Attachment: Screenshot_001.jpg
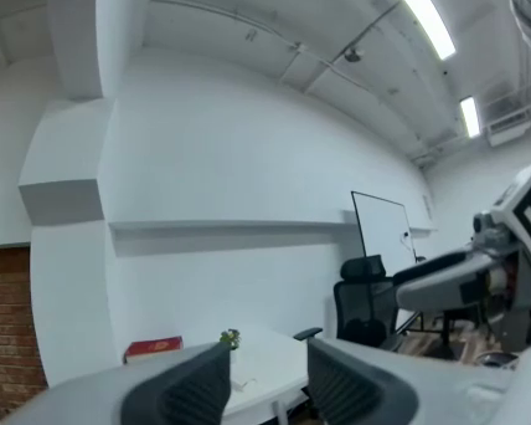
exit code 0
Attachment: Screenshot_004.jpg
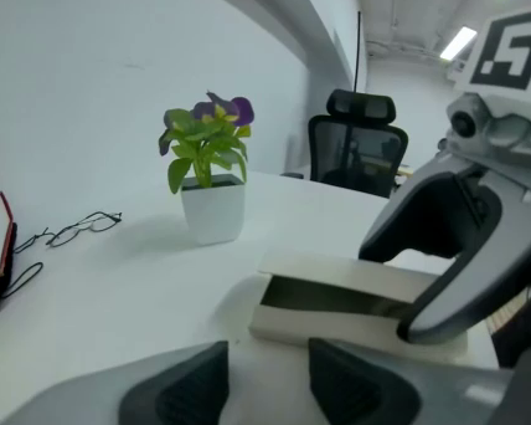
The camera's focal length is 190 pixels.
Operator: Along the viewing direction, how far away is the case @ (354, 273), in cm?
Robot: 11 cm
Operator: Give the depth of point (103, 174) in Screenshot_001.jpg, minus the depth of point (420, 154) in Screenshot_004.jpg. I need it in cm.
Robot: -218 cm
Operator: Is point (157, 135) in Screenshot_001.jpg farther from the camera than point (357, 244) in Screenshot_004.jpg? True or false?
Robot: true
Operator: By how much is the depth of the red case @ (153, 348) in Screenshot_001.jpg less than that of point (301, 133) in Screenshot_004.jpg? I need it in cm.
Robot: 54 cm
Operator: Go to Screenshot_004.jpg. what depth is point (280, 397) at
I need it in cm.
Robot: 7 cm
